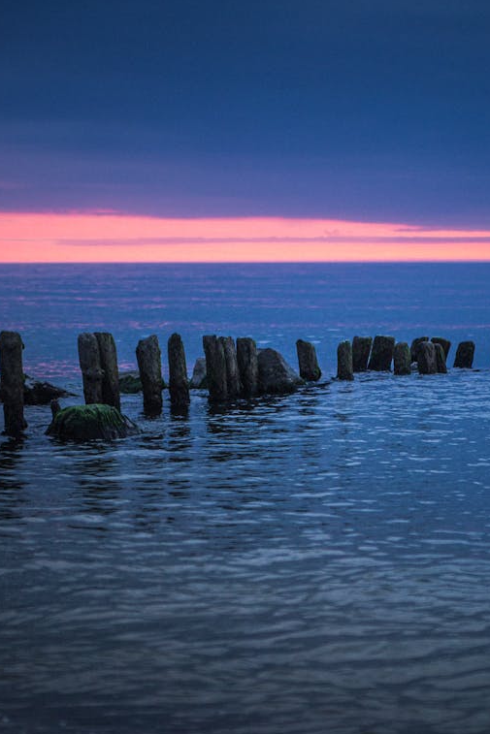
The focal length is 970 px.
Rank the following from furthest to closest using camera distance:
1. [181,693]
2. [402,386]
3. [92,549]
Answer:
[402,386], [92,549], [181,693]

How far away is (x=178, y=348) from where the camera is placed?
940 inches

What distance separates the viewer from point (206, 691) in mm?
7204

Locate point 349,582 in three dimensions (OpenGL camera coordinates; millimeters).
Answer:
(1092, -2248, -9925)

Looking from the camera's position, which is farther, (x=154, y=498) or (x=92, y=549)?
(x=154, y=498)

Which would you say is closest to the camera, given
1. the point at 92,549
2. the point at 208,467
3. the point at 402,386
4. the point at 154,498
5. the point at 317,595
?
the point at 317,595

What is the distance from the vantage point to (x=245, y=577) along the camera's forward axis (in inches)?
400

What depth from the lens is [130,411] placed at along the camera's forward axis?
80.7 ft

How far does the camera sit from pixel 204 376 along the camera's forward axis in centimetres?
3058

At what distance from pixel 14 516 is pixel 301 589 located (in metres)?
5.13

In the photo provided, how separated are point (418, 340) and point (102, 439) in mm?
19575

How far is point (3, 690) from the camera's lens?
7238 mm

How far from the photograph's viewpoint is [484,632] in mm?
8333

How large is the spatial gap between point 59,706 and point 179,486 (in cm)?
840

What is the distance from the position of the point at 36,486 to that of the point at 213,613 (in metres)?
7.05

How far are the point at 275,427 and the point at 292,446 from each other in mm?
2699

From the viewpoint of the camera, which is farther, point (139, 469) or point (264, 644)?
point (139, 469)

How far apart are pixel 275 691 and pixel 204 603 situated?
7.19 feet

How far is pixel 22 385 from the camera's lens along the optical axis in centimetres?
2119

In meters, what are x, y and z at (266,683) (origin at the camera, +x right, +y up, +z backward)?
(0.16, -2.46, -7.36)

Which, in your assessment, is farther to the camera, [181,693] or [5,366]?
[5,366]

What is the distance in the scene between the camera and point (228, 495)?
1460cm

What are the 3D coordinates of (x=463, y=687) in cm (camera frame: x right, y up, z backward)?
(167, -246, -721)
